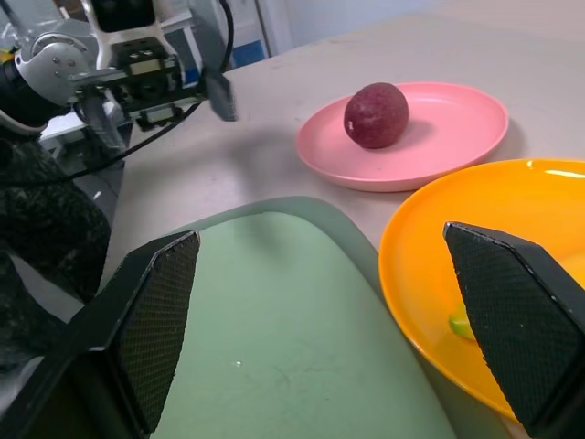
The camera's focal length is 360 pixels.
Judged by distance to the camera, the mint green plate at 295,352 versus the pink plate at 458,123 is closer.
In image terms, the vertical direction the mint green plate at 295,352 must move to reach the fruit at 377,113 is up.
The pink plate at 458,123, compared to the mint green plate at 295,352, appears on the right side in the image.
